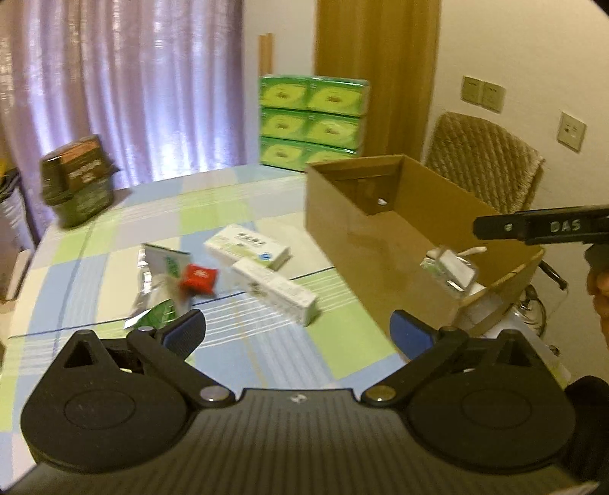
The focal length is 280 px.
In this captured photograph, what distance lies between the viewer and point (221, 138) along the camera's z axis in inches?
57.79

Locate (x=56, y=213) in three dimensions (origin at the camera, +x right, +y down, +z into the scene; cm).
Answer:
(-53.1, -6.6, 45.2)

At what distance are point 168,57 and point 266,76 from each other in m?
0.899

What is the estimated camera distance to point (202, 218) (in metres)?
0.542

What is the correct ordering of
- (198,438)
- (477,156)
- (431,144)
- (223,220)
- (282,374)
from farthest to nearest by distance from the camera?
1. (431,144)
2. (477,156)
3. (223,220)
4. (282,374)
5. (198,438)

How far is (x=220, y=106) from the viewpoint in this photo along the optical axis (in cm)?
135.5

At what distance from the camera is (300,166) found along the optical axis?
713mm

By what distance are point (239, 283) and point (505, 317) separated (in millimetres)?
409

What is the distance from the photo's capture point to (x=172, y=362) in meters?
0.071

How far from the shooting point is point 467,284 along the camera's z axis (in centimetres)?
32.7

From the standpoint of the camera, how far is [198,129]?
1.386 metres

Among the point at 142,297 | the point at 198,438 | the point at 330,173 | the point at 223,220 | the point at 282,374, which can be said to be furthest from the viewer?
the point at 223,220

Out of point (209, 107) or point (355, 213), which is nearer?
point (355, 213)

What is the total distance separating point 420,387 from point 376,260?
10.42 inches

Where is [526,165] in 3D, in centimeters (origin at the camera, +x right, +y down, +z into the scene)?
(62.8, -21.5, 57.4)

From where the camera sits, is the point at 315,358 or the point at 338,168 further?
the point at 338,168

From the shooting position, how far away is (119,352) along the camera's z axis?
7.7 cm

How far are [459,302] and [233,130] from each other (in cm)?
150.4

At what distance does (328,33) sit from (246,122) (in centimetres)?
87.7

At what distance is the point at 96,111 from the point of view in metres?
1.048

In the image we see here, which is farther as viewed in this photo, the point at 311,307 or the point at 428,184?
the point at 428,184

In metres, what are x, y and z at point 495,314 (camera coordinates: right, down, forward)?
(0.247, 0.089, 0.288)

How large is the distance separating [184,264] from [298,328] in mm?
196
